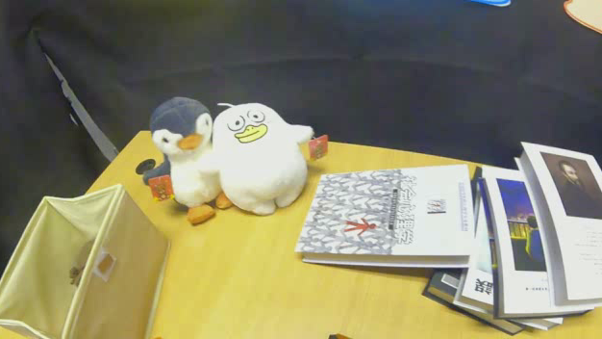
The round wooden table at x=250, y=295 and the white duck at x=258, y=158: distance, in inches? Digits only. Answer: 9.3
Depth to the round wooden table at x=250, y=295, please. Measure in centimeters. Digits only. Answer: 42.2
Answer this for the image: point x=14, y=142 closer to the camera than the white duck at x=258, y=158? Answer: No
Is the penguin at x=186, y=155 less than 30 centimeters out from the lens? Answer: No
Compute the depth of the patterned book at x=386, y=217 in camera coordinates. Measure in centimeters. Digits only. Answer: 42.6
